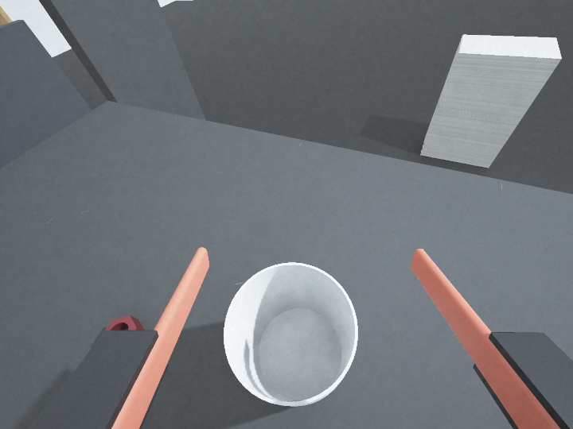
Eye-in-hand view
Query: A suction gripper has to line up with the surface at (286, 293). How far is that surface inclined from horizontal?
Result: Roughly 87°
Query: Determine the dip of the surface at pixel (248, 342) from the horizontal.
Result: Roughly 87°
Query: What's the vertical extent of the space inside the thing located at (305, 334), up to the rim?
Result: Roughly 0.072 meters
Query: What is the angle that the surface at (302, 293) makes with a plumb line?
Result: Roughly 3°
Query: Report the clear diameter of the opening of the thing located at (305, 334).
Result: Roughly 0.066 meters
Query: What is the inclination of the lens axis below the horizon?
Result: Roughly 51°
